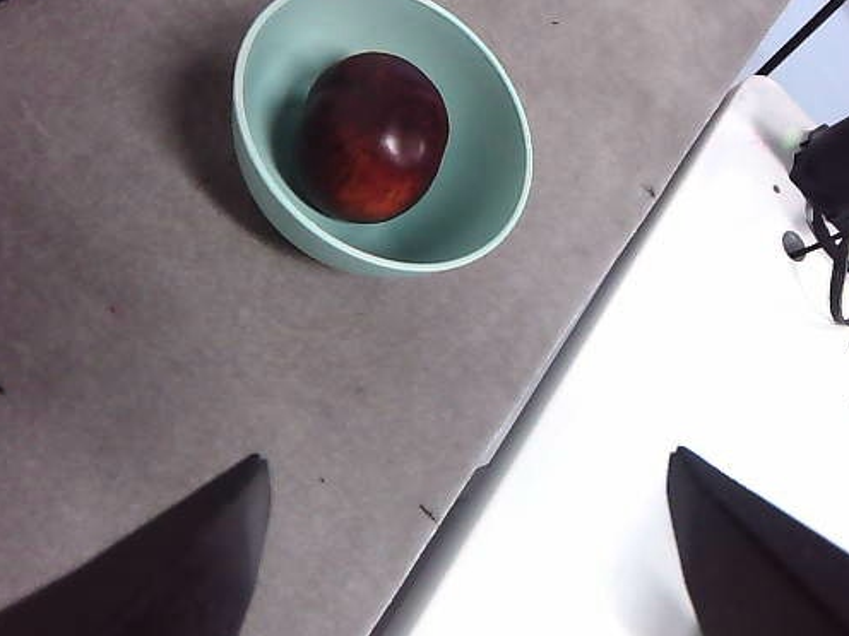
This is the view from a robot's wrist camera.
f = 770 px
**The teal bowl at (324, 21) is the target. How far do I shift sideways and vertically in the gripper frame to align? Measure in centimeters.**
6.1 cm left, 6.1 cm up

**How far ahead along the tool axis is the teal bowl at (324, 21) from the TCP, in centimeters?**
22.9 cm

